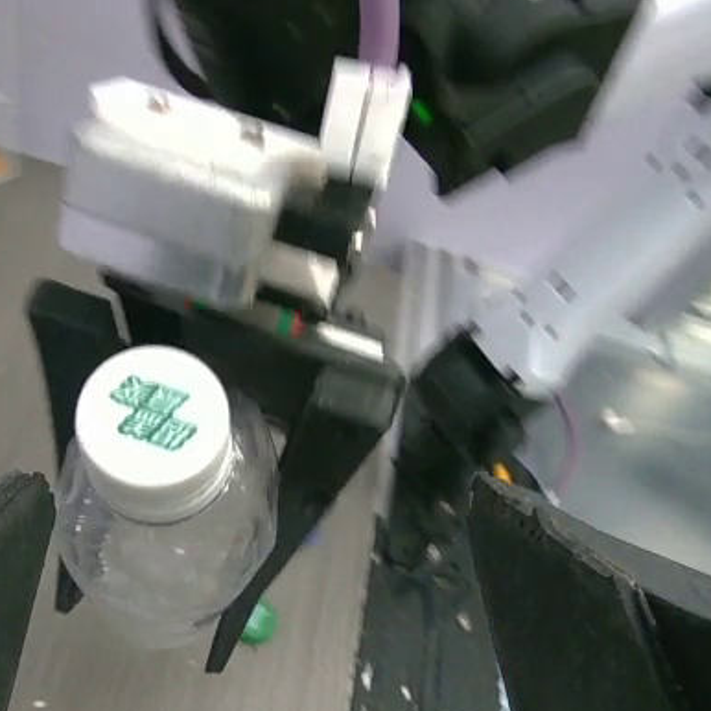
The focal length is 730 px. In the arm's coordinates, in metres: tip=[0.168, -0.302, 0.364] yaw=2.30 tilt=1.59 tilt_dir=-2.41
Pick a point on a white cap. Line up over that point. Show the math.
White cap: pixel (151, 407)
Where the gripper would land: (235, 553)
Gap right in the picture ≈ -0.023 m
Gap up in the picture ≈ 0.004 m
Picture right, in the arm's axes = (cos(yaw), sin(yaw)) = (cos(2.30), sin(2.30)) = (-0.666, 0.746)
Picture up, in the arm's axes = (-sin(yaw), cos(yaw)) = (-0.746, -0.666)
Move = gap right · picture right + gap up · picture up = -0.023 · (-0.666, 0.746) + 0.004 · (-0.746, -0.666) = (0.012, -0.020) m
New position = tip + move = (0.168, -0.302) + (0.012, -0.020) = (0.180, -0.322) m
Distance to move = √(0.012² + (-0.020)²) = 0.023 m
Lined up before the move (within 0.02 m)? 0.023 ≥ 0.02, so no
